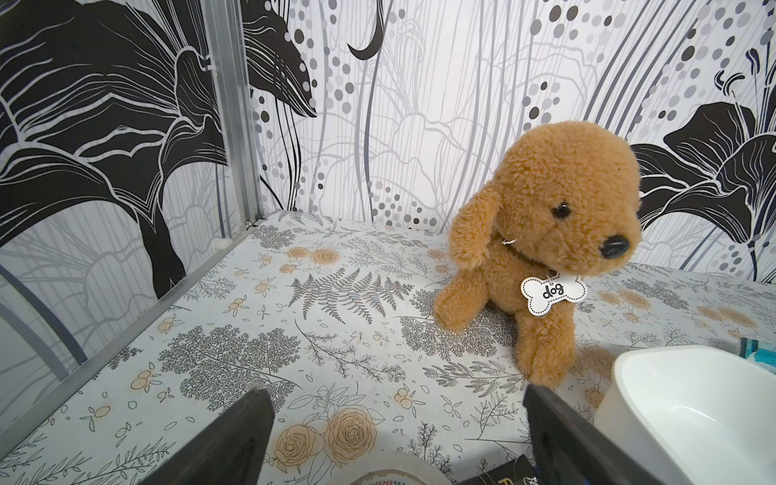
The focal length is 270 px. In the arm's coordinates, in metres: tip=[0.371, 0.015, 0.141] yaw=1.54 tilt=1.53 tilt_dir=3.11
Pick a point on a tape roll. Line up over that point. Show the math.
Tape roll: pixel (386, 467)
Where the gripper would land: below the image
Offset right in the image ≈ 0.016 m
Offset up in the image ≈ 0.041 m
Image right, in the arm's axes = (cos(yaw), sin(yaw)) = (cos(1.54), sin(1.54)) = (0.031, 1.000)
Image up, in the arm's axes = (-sin(yaw), cos(yaw)) = (-1.000, 0.031)
Move = offset right × image right + offset up × image up = 0.016 × (0.031, 1.000) + 0.041 × (-1.000, 0.031) = (-0.041, 0.017) m
Target = tip + move = (0.371, 0.015) + (-0.041, 0.017) = (0.330, 0.032) m
Distance to move = √((-0.041)² + 0.017²) = 0.044 m
Already lined up (within 0.02 m)? 0.044 ≥ 0.02, so no
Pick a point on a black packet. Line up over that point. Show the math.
Black packet: pixel (513, 467)
Where the gripper would land: below the image
Offset right in the image ≈ 0.101 m
Offset up in the image ≈ 0.036 m
Image right, in the arm's axes = (cos(yaw), sin(yaw)) = (cos(1.54), sin(1.54)) = (0.031, 1.000)
Image up, in the arm's axes = (-sin(yaw), cos(yaw)) = (-1.000, 0.031)
Move = offset right × image right + offset up × image up = 0.101 × (0.031, 1.000) + 0.036 × (-1.000, 0.031) = (-0.033, 0.102) m
Target = tip + move = (0.371, 0.015) + (-0.033, 0.102) = (0.338, 0.117) m
Distance to move = √((-0.033)² + 0.102²) = 0.107 m
Already lined up (within 0.02 m)? 0.107 ≥ 0.02, so no
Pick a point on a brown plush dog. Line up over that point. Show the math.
Brown plush dog: pixel (559, 199)
Where the gripper would land: below the image
Offset right in the image ≈ 0.129 m
Offset up in the image ≈ 0.148 m
Image right, in the arm's axes = (cos(yaw), sin(yaw)) = (cos(1.54), sin(1.54)) = (0.031, 1.000)
Image up, in the arm's axes = (-sin(yaw), cos(yaw)) = (-1.000, 0.031)
Move = offset right × image right + offset up × image up = 0.129 × (0.031, 1.000) + 0.148 × (-1.000, 0.031) = (-0.144, 0.134) m
Target = tip + move = (0.371, 0.015) + (-0.144, 0.134) = (0.227, 0.149) m
Distance to move = √((-0.144)² + 0.134²) = 0.197 m
Already lined up (within 0.02 m)? 0.197 ≥ 0.02, so no
